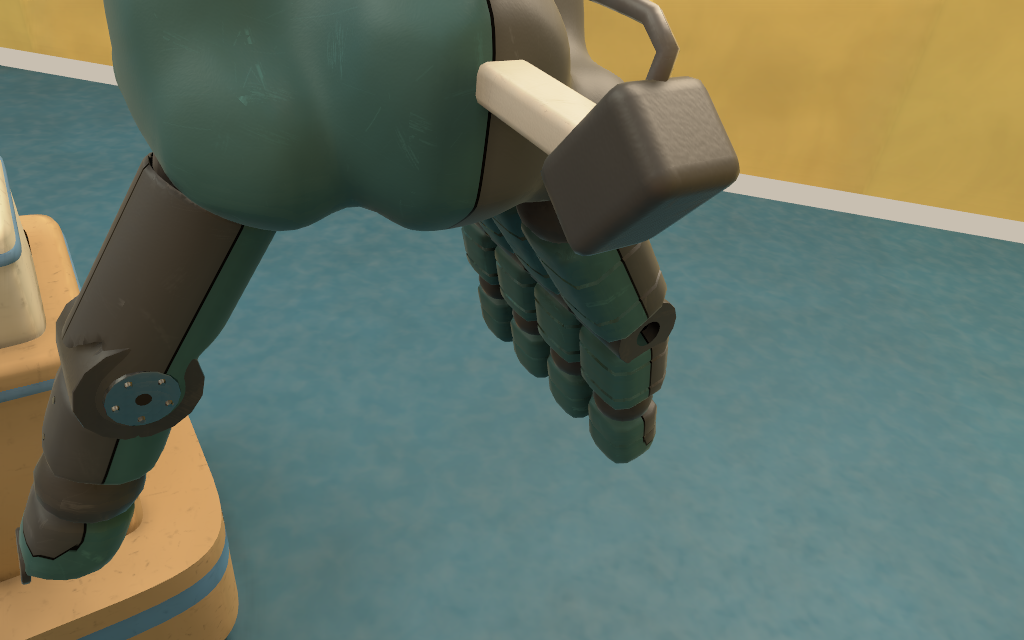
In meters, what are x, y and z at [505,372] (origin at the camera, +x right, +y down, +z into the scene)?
(-0.014, 0.111, 1.482)

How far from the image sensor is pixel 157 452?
0.203 m

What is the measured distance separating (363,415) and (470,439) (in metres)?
0.210

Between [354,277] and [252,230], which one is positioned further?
[354,277]

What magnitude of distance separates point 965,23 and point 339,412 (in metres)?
2.231

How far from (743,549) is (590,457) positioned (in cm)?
30.2

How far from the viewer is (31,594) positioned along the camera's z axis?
76.5cm

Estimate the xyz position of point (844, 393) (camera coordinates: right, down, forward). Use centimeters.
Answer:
(73.0, 16.1, 154.2)

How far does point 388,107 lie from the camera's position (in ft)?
0.434

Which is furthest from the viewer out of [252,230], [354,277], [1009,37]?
[1009,37]

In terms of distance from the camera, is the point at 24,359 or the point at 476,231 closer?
the point at 476,231

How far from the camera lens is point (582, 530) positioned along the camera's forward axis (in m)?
1.160

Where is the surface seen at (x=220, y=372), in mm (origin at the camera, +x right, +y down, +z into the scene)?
(-577, 104, 1390)

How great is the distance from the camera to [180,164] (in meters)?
0.141

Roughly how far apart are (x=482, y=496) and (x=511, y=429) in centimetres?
17.7

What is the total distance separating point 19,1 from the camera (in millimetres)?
2788

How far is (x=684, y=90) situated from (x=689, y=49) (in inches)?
99.33

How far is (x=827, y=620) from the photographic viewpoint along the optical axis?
1.067 metres

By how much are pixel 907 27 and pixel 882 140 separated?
366mm

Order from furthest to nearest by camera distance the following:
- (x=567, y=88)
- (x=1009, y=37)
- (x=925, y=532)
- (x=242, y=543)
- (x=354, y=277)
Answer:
(x=1009, y=37), (x=354, y=277), (x=925, y=532), (x=242, y=543), (x=567, y=88)

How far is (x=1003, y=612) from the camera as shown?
1111 millimetres

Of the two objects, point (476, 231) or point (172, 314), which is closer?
point (172, 314)

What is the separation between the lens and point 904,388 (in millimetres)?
1581
